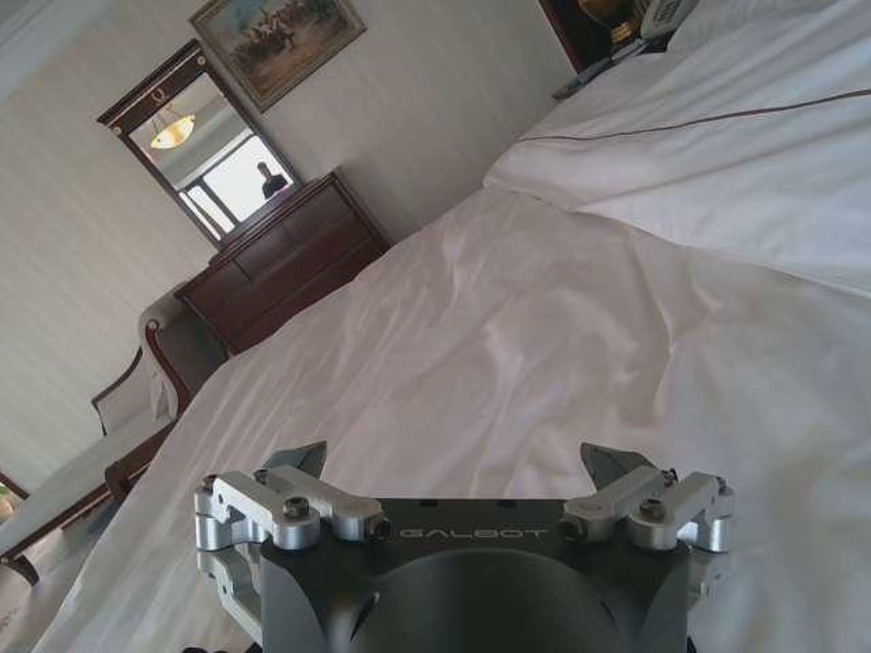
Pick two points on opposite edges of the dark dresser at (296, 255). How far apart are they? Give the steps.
Real span ≈ 112.7 cm
Endpoints: (208, 322), (361, 207)
Span in pixels = √((361 − 208)² + (322 − 207)²) = 191 px
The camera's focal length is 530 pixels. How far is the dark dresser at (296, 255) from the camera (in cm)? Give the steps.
Depth = focal length × real span / span in pixels = 530 × 112.7 / 191 = 312.7 cm
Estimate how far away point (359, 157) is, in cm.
335.9
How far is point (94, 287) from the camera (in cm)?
344.2
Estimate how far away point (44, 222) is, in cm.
327.6
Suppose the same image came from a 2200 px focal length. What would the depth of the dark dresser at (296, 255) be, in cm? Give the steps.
Depth = focal length × real span / span in pixels = 2200 × 112.7 / 191 = 1298.1 cm
